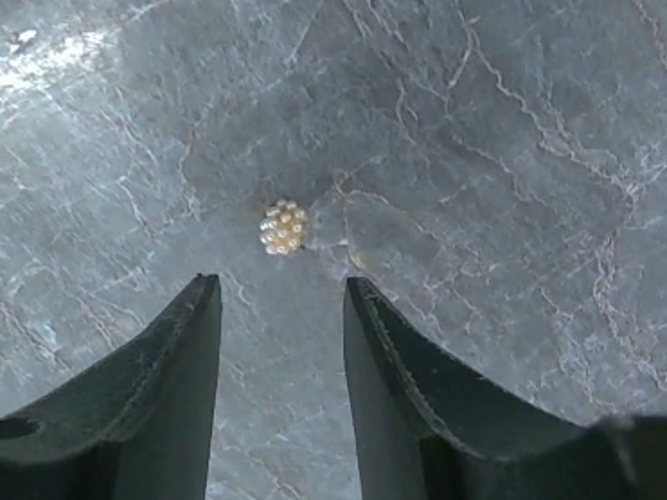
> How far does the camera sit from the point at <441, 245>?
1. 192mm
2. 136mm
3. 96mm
1. 192mm
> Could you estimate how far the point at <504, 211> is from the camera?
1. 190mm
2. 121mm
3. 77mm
1. 190mm
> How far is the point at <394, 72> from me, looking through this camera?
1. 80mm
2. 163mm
2. 163mm
